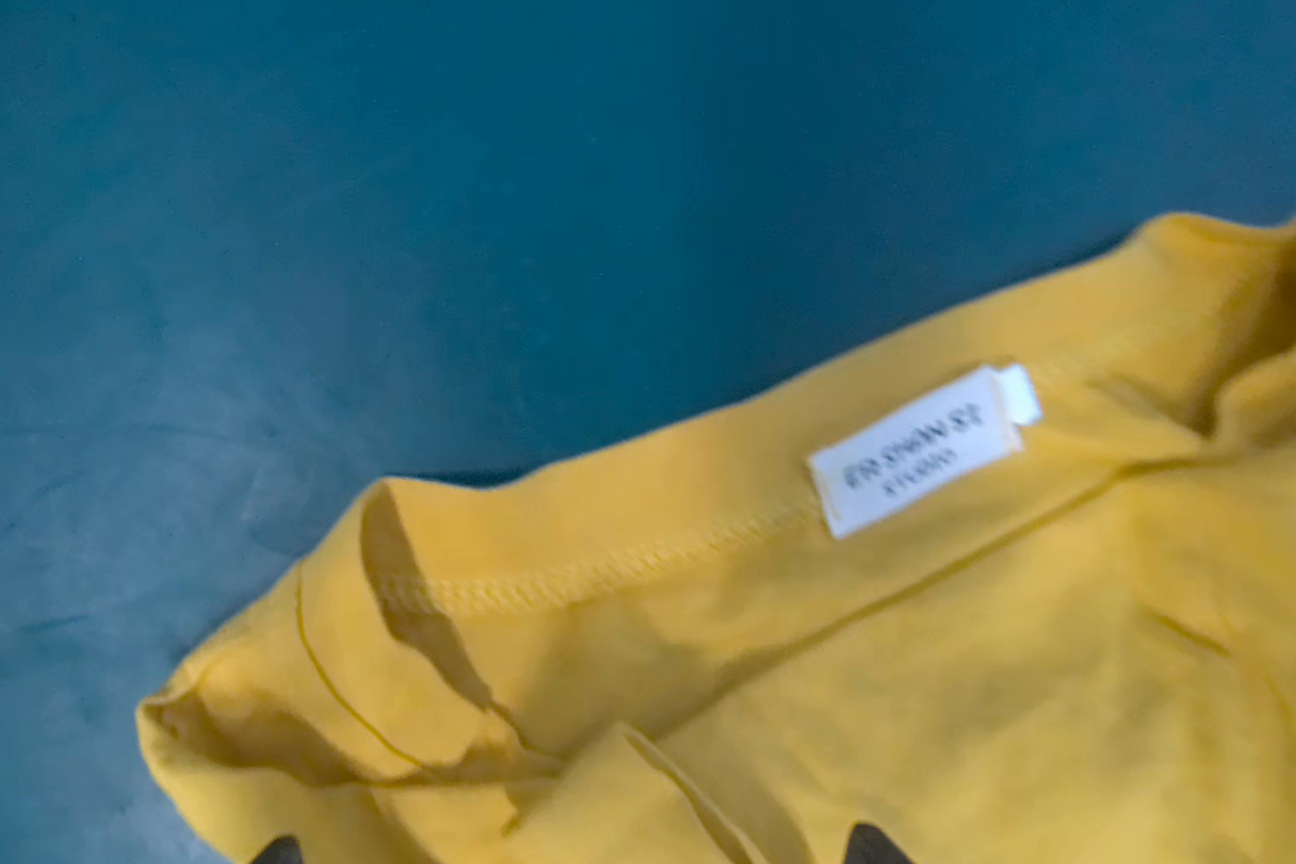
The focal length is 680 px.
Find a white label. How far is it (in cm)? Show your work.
Position in the image: (949, 433)
Edge pixels: (821, 499), (1033, 391)
Apparent size = √((1033 − 821)² + (499 − 391)²) = 238 px
Actual size ≈ 4.6 cm
Depth = focal length × actual size / apparent size = 680 × 4.6 / 238 = 13.1 cm
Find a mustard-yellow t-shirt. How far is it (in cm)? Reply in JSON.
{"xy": [1164, 676], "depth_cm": 13.4}
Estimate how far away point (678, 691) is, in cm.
12.8
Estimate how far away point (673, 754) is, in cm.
12.5
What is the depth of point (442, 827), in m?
0.120
